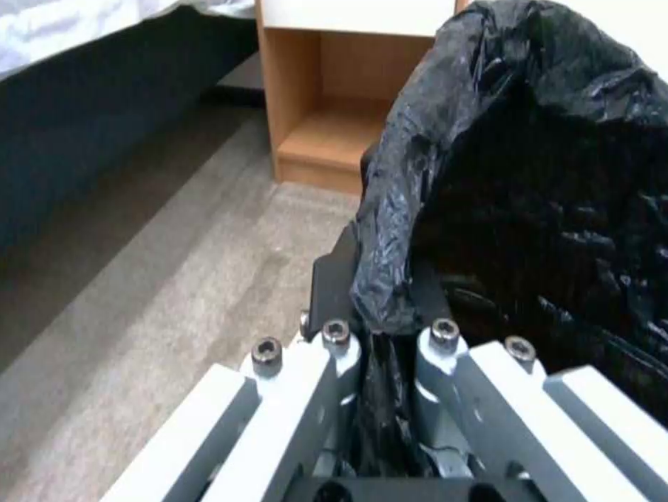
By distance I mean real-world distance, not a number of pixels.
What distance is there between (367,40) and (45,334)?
88.1 cm

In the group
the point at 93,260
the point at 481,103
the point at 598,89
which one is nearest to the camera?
the point at 481,103

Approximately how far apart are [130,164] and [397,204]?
3.411ft

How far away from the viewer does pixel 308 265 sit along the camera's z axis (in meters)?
0.683

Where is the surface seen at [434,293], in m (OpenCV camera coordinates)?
(0.032, 0.010, 0.111)

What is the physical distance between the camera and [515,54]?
13.7 cm

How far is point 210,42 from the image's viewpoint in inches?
28.61

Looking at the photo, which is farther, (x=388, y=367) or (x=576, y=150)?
(x=576, y=150)

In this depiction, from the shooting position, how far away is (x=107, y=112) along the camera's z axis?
52.9 centimetres

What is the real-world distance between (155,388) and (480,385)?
1.835ft

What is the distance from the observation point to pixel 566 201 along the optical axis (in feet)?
0.593

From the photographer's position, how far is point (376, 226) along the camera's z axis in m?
0.109

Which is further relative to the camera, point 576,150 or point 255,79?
point 255,79

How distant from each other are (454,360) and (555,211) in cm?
13.4

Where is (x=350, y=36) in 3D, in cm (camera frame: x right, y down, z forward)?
(4.7, -44.8, 96.0)

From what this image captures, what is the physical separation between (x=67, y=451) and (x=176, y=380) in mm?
148

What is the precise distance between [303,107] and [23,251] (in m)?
0.682

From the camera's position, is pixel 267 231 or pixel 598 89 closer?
pixel 598 89

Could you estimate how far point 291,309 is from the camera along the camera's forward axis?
61.8 centimetres

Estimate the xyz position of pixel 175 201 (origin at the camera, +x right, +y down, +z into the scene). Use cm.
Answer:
(-38.3, -9.1, 83.8)

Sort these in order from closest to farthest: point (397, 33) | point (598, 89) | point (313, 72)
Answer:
point (598, 89) < point (397, 33) < point (313, 72)

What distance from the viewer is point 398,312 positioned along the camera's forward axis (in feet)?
0.331

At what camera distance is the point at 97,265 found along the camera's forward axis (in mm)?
705
